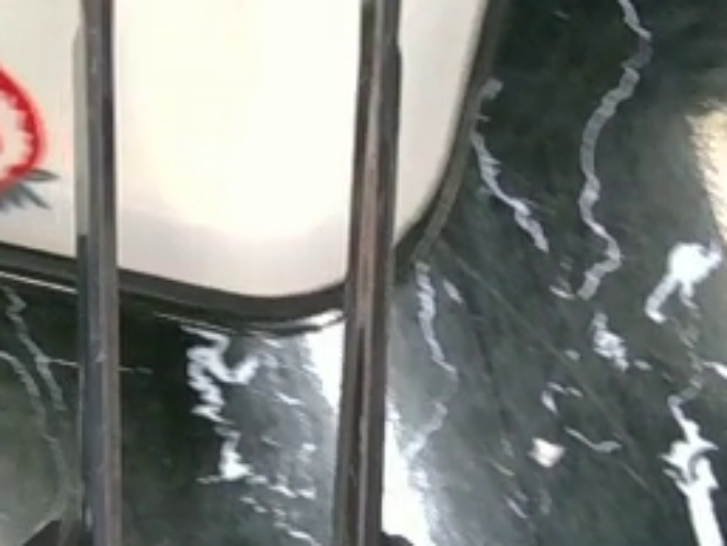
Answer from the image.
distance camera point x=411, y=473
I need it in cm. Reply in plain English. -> It's roughly 26.7 centimeters from the lens.
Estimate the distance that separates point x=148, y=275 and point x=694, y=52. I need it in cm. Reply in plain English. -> Roughly 13.7 centimeters in a straight line.
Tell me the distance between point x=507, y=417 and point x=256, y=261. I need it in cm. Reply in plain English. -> They're about 7.4 centimeters apart.
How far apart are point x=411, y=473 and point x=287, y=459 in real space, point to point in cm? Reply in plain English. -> Straight line: 3.1 centimeters.
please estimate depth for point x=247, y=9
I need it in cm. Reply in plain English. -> About 25.0 centimeters.
